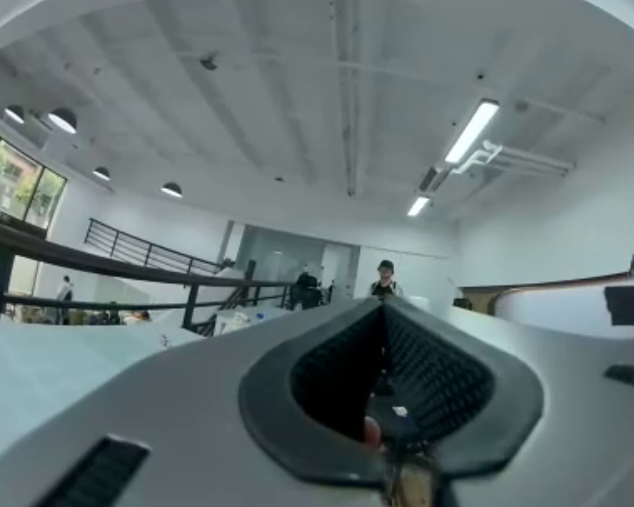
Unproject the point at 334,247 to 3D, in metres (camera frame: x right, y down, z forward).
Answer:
(0.446, -0.144, 6.702)

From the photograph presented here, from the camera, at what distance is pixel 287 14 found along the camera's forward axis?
1932 mm

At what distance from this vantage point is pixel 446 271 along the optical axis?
6.060m

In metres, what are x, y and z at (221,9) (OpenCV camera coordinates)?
(-1.300, -2.612, 2.017)

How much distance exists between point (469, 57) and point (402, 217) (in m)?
4.750

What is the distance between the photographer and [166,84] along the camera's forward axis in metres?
3.688

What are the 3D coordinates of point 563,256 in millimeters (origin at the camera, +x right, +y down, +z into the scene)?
(2985, 251, 2277)

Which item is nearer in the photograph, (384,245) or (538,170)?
(538,170)

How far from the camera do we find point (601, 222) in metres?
1.630

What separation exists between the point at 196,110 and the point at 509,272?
21.398 ft

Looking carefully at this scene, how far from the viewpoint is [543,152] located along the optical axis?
237.9 centimetres

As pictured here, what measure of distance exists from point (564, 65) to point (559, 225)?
2.032 m

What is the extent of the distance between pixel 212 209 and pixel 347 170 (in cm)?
379.3

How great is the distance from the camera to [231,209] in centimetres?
661.0

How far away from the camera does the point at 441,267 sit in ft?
19.967

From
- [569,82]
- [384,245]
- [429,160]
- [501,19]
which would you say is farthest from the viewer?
[384,245]

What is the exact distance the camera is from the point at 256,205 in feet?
21.591

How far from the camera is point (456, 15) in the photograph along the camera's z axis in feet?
4.274

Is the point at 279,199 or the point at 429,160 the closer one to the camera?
the point at 429,160

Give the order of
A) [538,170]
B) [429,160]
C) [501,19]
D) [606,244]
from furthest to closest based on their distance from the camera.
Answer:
[429,160] → [538,170] → [606,244] → [501,19]

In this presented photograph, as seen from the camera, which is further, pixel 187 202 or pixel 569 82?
pixel 187 202

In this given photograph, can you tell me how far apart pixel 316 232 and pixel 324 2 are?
16.796 feet

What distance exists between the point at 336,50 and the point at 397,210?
4.788 meters
